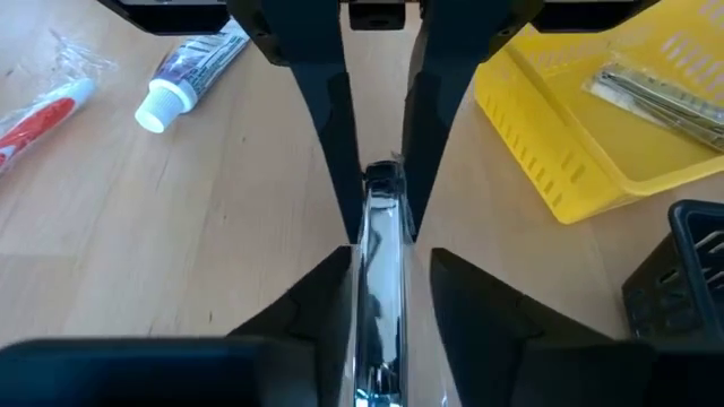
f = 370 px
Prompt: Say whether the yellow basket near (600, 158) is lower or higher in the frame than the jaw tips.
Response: higher

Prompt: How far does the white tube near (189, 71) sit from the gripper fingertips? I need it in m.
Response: 0.164

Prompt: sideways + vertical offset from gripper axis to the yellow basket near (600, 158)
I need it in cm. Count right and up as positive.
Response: 7.8, 2.4

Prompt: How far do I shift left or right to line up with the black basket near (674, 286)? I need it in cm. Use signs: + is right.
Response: 9.5

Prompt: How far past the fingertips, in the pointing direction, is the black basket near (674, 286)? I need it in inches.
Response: 0.3

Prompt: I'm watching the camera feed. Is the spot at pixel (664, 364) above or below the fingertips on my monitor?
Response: below

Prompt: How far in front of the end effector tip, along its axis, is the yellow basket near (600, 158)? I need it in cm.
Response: 3.5

